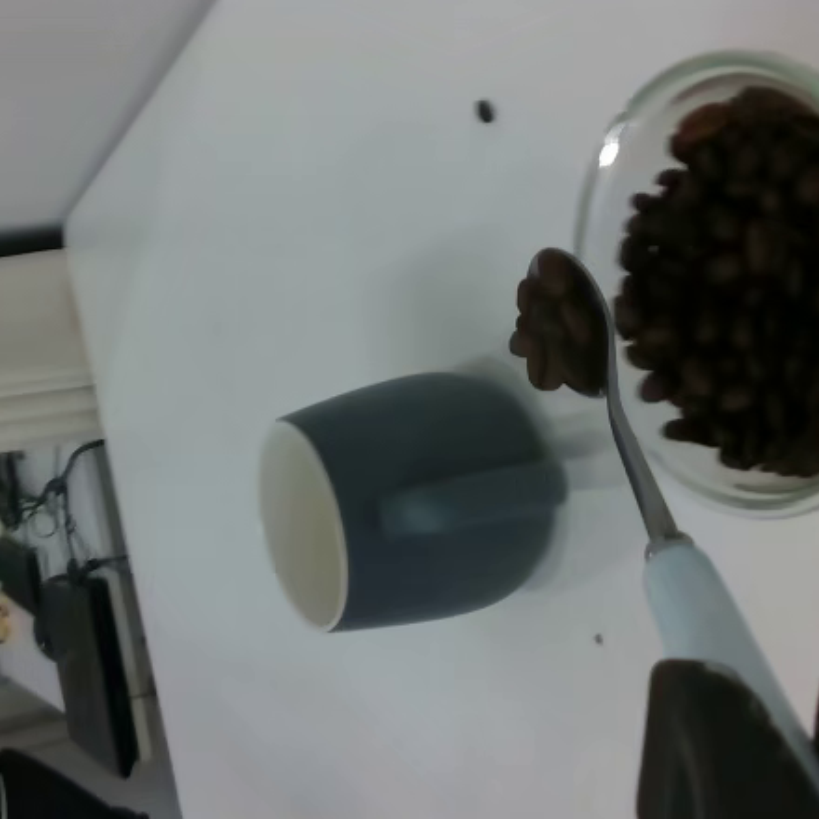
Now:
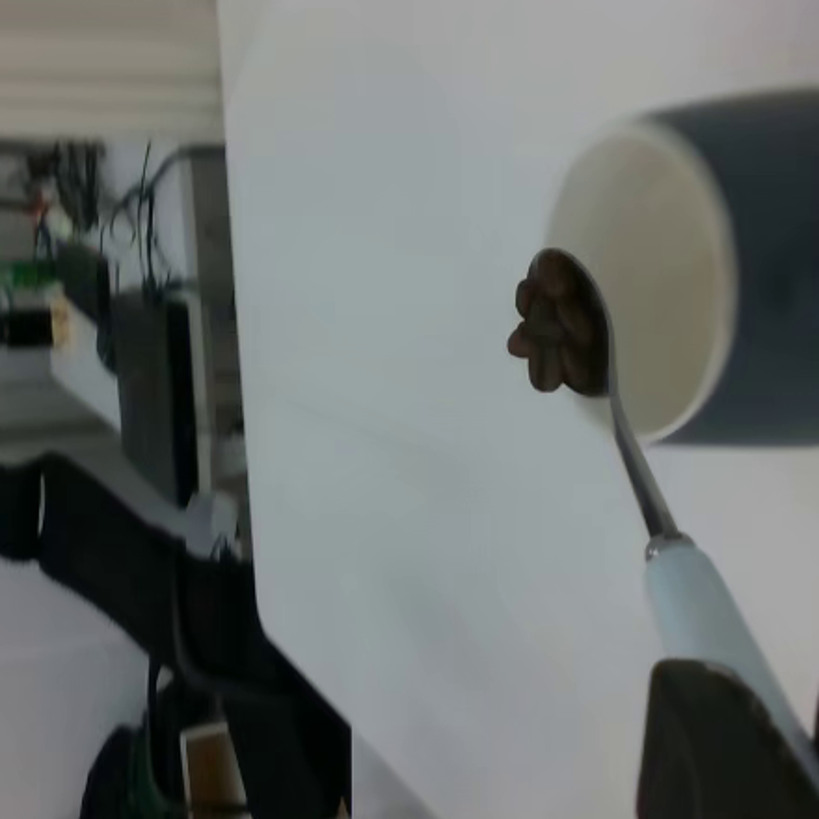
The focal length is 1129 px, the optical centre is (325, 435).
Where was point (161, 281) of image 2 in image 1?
[82, 563]
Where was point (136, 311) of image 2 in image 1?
[64, 595]
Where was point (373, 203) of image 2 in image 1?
[211, 478]
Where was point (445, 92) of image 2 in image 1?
[240, 390]
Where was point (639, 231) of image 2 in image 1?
[300, 494]
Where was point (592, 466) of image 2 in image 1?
[384, 662]
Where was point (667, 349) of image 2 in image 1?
[327, 569]
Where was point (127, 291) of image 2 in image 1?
[55, 577]
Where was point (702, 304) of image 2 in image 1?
[332, 538]
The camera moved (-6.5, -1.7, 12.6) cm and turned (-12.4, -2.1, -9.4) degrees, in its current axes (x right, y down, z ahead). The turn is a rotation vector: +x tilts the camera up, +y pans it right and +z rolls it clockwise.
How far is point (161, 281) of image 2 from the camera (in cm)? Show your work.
In image 1: (82, 563)
Lens distortion: small
With the camera's turn undone = (82, 563) rotated by (12.4, 2.1, 9.4) degrees = (127, 281)
Parallax in x = 127 - 161 = -34 px
Pixels from centre = 127 - 325 = -198 px
Depth = (focal length * move right - pixels from centre * move ahead) / parallax = (1129 * (-6.5) - (-198) * 12.6) / (-34) = (-7338.5 - (-2494.8)) / (-34) = -4843.7 / (-34) = 142.5 cm
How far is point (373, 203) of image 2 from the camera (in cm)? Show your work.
In image 1: (211, 478)
Lens distortion: small
With the camera's turn undone = (211, 478) rotated by (12.4, 2.1, 9.4) degrees = (266, 217)
Parallax in x = 266 - 373 = -107 px
Pixels from centre = 266 - 325 = -59 px
Depth = (focal length * move right - pixels from centre * move ahead) / parallax = (1129 * (-6.5) - (-59) * 12.6) / (-107) = (-7338.5 - (-743.4)) / (-107) = -6595.1 / (-107) = 61.6 cm
